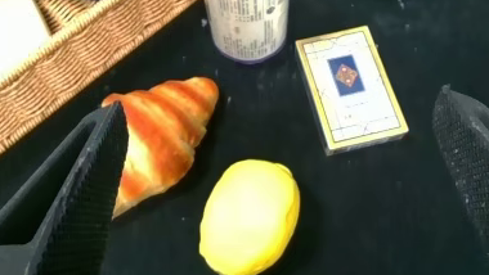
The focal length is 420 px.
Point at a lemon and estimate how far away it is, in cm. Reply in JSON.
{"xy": [249, 217], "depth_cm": 25.4}
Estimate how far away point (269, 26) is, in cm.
31.3
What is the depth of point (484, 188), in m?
0.095
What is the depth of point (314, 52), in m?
0.338
